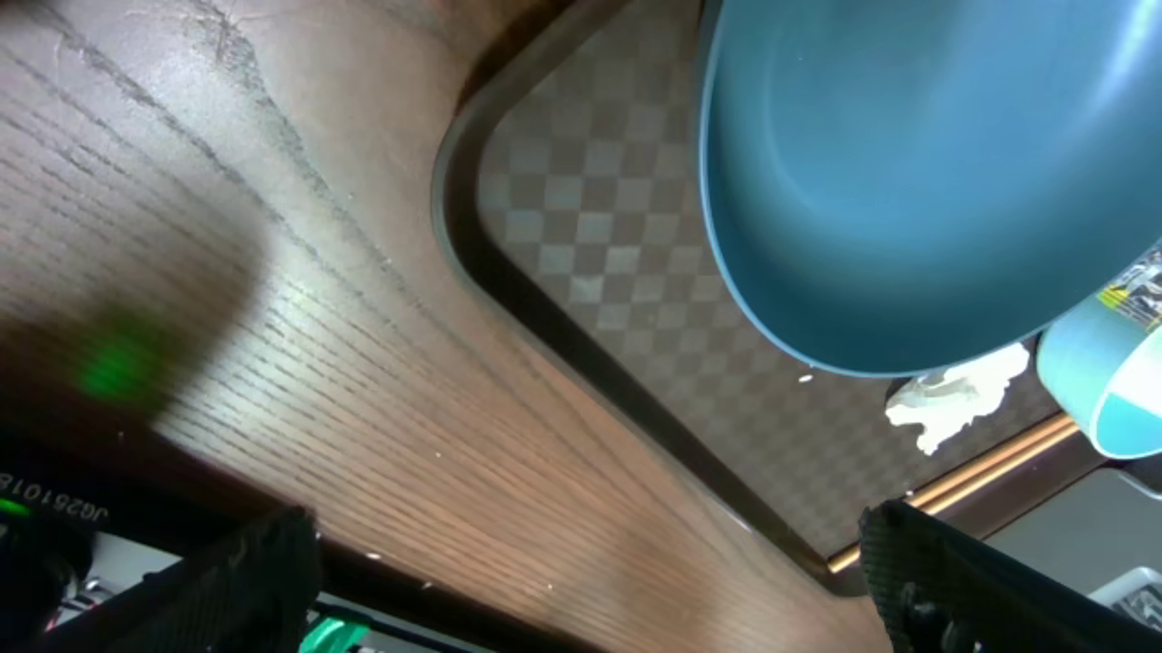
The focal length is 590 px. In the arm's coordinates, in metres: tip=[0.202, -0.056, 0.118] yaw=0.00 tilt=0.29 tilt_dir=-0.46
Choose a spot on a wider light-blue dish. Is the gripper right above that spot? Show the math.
Wider light-blue dish: at (930, 133)
Spot straight below the gripper: (484, 222)
Gap right in the image ≈ 0.165 m
Gap up in the image ≈ 0.024 m
Image right, in the arm's axes = (cos(yaw), sin(yaw)) = (cos(0.00), sin(0.00)) = (1.000, 0.000)
Image up, in the arm's axes = (-sin(yaw), cos(yaw)) = (0.000, 1.000)
Move = gap right × image right + gap up × image up = 0.165 × (1.000, 0.000) + 0.024 × (0.000, 1.000) = (0.165, 0.024) m
New position = tip + move = (0.202, -0.056) + (0.165, 0.024) = (0.367, -0.032) m
Distance to move = √(0.165² + 0.024²) = 0.167 m
Lined up (within 0.02 m)? 0.167 ≥ 0.02, so no
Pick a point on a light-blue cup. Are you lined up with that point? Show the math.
Light-blue cup: at (1099, 356)
Spot straight below the gripper: (484, 222)
Gap right in the image ≈ 0.251 m
Gap up in the image ≈ -0.064 m
Image right, in the arm's axes = (cos(yaw), sin(yaw)) = (cos(0.00), sin(0.00)) = (1.000, 0.000)
Image up, in the arm's axes = (-sin(yaw), cos(yaw)) = (0.000, 1.000)
Move = gap right × image right + gap up × image up = 0.251 × (1.000, 0.000) + (-0.064) × (0.000, 1.000) = (0.251, -0.064) m
New position = tip + move = (0.202, -0.056) + (0.251, -0.064) = (0.453, -0.120) m
Distance to move = √(0.251² + (-0.064)²) = 0.259 m
Lined up (within 0.02 m)? 0.259 ≥ 0.02, so no
